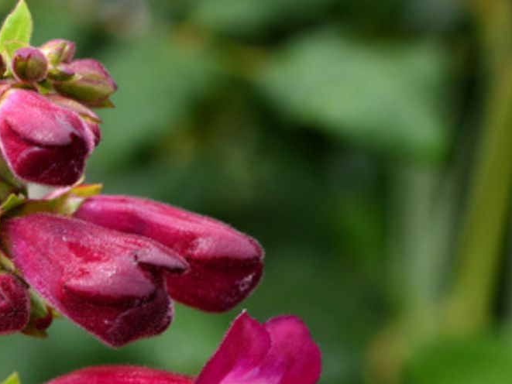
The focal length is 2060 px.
Query: The flower bud near (193, 243) — depth?
a. 75.9 centimeters b. 11.3 centimeters c. 21.3 centimeters d. 40.2 centimeters
Result: c
